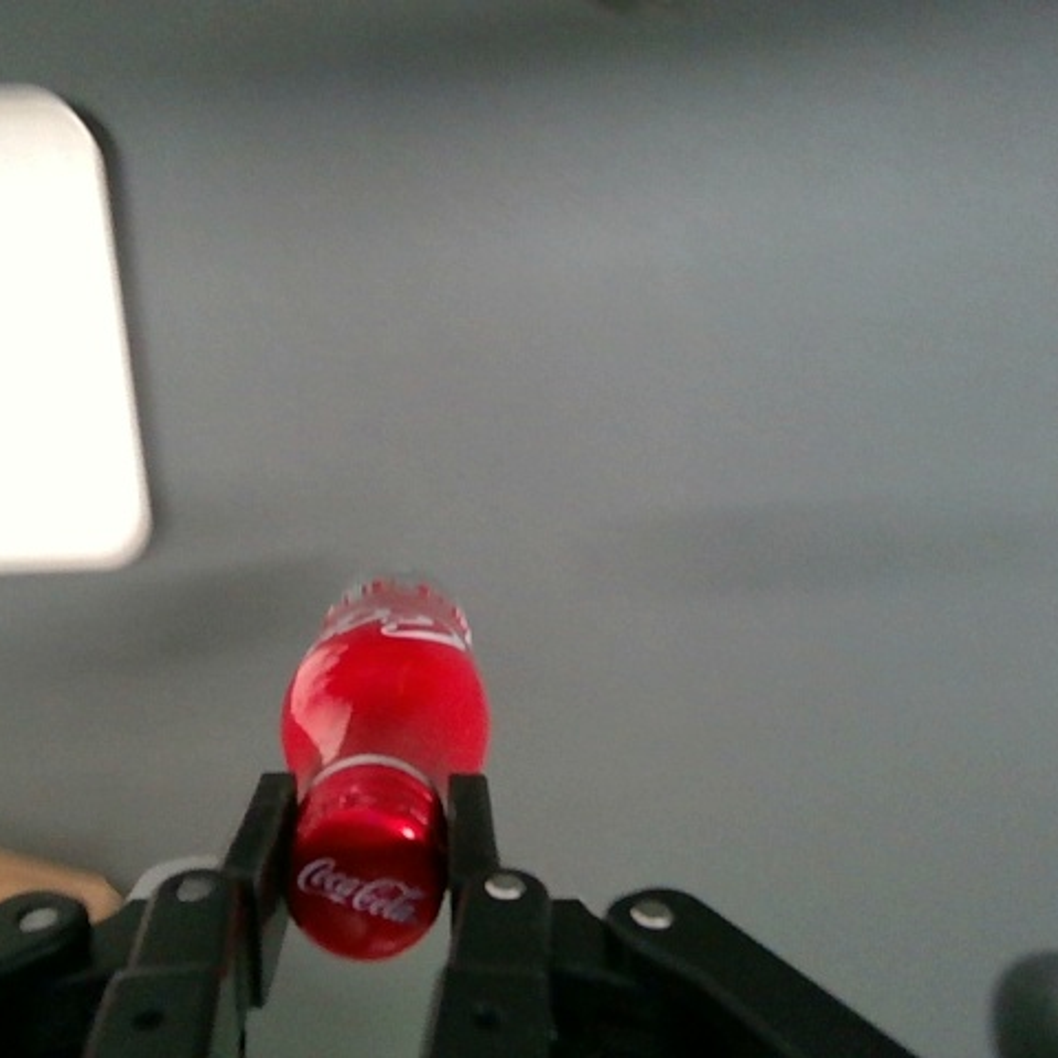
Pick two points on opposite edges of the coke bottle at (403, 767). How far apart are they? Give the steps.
Actual span ~ 4.1 cm
Endpoints: (289, 767), (479, 767)
Span in pixels = 479 - 289 = 190 px
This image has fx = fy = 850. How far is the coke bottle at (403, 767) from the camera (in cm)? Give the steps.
Depth = focal length * actual span / span in pixels = 850 * 4.1 / 190 = 18.3 cm
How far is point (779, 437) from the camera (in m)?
0.52
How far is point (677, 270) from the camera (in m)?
0.49
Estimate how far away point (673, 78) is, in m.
0.47
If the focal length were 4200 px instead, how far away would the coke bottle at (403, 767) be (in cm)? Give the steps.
Depth = focal length * actual span / span in pixels = 4200 * 4.1 / 190 = 90.6 cm
